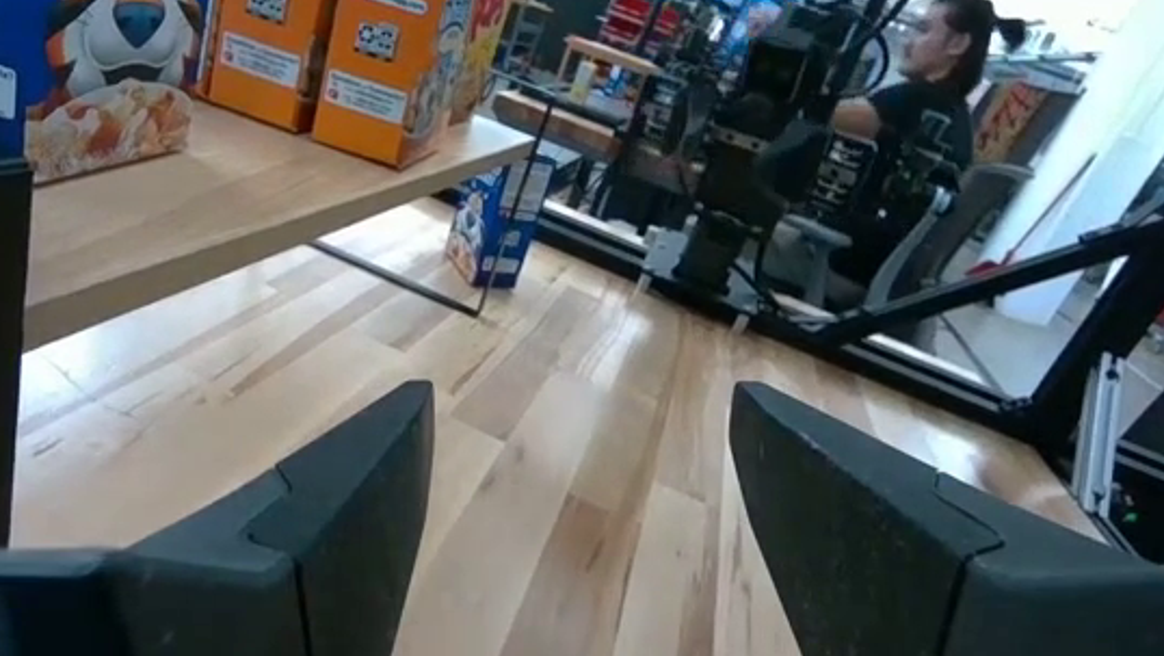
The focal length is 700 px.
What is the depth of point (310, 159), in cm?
28.7
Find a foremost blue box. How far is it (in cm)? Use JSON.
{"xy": [483, 211], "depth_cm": 59.4}
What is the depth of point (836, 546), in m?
0.078
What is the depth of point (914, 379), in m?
0.716
